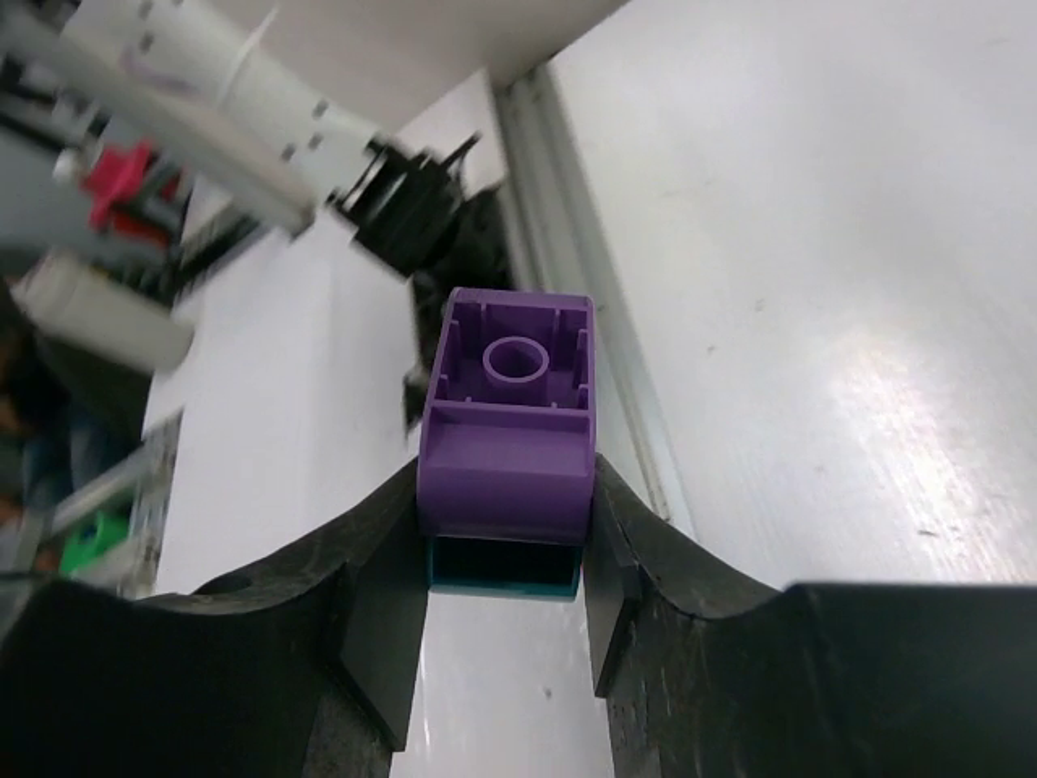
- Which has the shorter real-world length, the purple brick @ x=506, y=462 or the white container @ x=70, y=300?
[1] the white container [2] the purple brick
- 2
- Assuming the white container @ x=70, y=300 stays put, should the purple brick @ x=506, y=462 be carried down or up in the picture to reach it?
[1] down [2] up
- 2
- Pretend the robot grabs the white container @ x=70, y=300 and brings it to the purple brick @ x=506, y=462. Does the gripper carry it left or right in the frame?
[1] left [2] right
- 2
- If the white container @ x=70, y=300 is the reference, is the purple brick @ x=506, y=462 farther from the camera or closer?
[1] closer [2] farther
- 1
